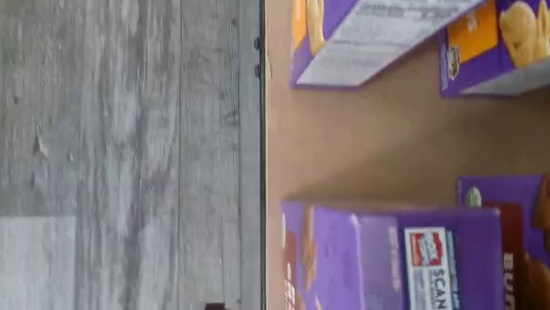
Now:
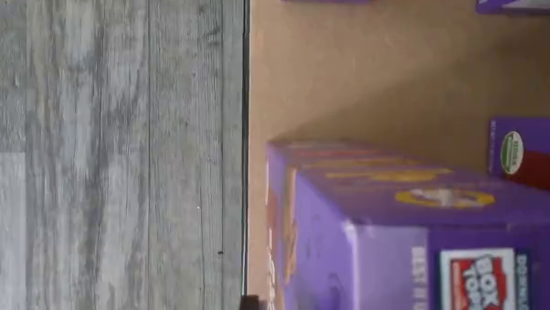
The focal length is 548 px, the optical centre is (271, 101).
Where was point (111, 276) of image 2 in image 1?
out of view
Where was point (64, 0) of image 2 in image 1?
[112, 90]
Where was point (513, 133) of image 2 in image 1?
[474, 189]
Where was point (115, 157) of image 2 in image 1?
[151, 219]
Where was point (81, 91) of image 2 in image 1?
[124, 163]
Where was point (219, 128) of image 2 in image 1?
[237, 193]
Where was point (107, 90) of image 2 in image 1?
[145, 163]
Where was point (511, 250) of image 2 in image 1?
[443, 228]
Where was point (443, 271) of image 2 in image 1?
[406, 239]
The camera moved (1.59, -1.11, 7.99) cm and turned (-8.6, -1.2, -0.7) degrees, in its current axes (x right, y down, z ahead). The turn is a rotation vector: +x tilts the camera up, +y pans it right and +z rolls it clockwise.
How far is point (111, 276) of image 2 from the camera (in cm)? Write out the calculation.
Same point in image 1: out of view, so can't triangulate
Estimated depth: about 35.2 cm
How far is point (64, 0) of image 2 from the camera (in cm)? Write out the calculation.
Same point in image 1: (112, 90)
Lens distortion: small
Without the rotation = (112, 90) rotated by (8.6, 1.2, 0.7) degrees = (123, 5)
Shift in x = 123 - 64 = 59 px
Pixels from centre = 123 - 271 = -148 px
Depth = (focal length * move right - pixels from centre * move ahead) / shift = (548 * 1.59 - (-148) * 7.99) / 59 = (871.32 - (-1182.52)) / 59 = 2053.84 / 59 = 34.8 cm
